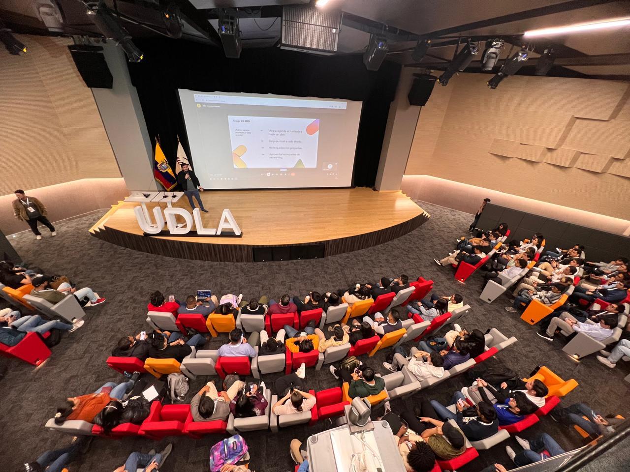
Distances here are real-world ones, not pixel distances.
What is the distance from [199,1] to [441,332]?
256 inches

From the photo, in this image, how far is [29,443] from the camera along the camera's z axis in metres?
2.84

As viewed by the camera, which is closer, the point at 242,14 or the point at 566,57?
the point at 242,14

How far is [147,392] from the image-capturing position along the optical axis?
3121 millimetres

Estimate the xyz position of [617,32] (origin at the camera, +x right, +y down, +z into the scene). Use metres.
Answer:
(4.45, -2.99, 3.47)

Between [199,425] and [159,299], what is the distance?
6.61ft

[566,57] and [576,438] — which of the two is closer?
[576,438]

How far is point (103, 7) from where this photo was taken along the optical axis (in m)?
3.16

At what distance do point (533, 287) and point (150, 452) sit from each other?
7.24m

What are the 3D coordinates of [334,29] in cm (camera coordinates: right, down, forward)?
(30, -318, 364)

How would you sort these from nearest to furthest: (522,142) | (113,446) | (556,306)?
1. (113,446)
2. (556,306)
3. (522,142)

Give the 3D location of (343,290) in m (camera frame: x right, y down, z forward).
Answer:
(0.58, 1.13, 4.88)

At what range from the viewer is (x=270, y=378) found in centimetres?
358

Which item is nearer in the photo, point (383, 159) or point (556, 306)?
point (556, 306)

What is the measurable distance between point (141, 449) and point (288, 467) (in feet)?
5.89

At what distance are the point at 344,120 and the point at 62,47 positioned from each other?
24.8 feet

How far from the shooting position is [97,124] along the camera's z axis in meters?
6.70

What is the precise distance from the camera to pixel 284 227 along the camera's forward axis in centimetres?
638

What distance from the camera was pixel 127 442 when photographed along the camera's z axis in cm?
291

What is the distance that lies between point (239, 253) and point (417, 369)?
173 inches

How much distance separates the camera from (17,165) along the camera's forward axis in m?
6.14

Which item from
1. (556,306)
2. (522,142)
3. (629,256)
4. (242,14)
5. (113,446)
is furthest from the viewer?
(522,142)

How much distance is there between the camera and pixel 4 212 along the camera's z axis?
6152mm
